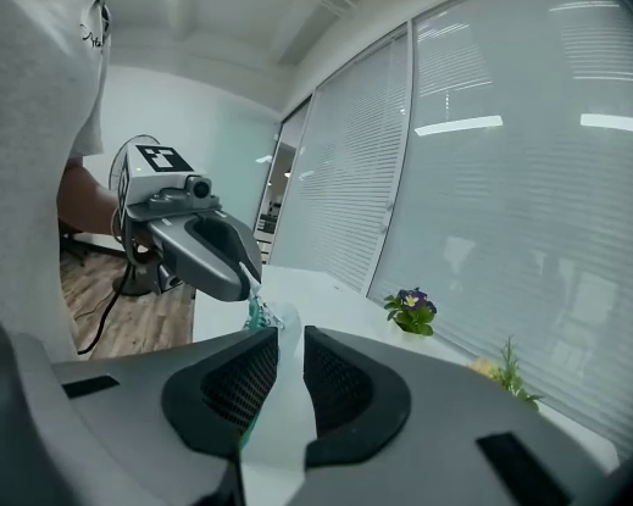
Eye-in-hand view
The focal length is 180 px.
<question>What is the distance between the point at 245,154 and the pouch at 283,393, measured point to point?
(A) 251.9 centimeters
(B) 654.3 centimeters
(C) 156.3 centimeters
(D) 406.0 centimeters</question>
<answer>(A) 251.9 centimeters</answer>
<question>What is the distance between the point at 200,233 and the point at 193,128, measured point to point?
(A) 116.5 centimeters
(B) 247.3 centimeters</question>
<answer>(B) 247.3 centimeters</answer>
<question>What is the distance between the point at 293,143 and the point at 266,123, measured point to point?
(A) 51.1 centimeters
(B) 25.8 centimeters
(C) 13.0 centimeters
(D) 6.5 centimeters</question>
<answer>(A) 51.1 centimeters</answer>
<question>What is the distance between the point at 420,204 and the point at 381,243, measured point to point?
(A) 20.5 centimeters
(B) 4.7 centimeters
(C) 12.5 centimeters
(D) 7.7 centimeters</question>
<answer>(A) 20.5 centimeters</answer>
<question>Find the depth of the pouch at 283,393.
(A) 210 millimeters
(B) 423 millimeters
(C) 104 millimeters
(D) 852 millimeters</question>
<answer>(A) 210 millimeters</answer>
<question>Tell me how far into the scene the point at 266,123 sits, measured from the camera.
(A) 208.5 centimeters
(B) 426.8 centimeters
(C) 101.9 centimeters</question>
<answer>(A) 208.5 centimeters</answer>
